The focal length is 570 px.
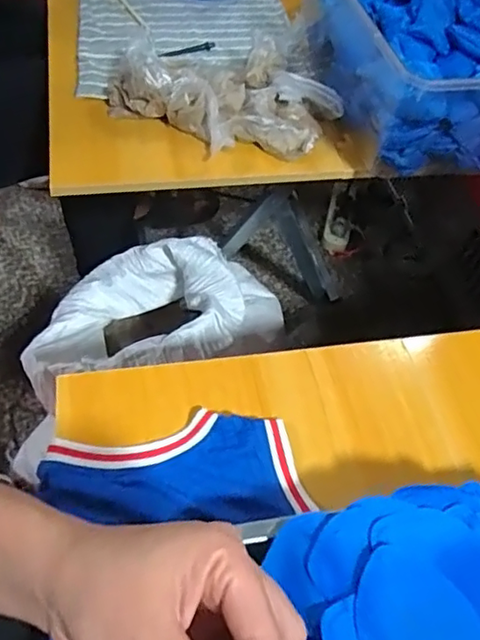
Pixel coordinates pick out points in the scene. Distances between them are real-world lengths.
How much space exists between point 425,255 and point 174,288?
717mm

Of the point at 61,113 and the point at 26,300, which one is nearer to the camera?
the point at 61,113

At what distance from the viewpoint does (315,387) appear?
502 mm

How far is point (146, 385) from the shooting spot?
483 mm

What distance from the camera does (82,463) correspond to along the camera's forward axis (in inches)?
17.49

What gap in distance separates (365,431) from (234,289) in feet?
1.142

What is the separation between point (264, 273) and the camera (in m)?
1.229

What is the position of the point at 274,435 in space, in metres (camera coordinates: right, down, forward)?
(0.026, 0.086, 0.466)

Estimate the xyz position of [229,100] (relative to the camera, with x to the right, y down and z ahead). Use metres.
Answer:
(-0.011, -0.237, 0.589)

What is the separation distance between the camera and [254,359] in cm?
50.2

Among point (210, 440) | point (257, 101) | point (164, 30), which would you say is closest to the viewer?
point (210, 440)

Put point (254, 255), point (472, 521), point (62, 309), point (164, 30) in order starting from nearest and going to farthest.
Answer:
1. point (472, 521)
2. point (164, 30)
3. point (62, 309)
4. point (254, 255)

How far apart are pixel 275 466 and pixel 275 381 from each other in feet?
0.241

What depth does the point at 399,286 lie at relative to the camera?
4.549ft

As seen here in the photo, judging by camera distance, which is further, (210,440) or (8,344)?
(8,344)

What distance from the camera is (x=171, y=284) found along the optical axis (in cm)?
86.7

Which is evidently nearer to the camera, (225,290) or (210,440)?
(210,440)

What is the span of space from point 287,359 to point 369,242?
0.916 metres

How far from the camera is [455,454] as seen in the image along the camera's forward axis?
48.8cm

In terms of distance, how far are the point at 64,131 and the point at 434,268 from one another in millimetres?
998

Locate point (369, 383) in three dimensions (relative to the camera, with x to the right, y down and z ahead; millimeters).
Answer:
(110, 51, 509)

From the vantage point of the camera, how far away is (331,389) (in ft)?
1.650

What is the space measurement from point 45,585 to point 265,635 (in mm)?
95
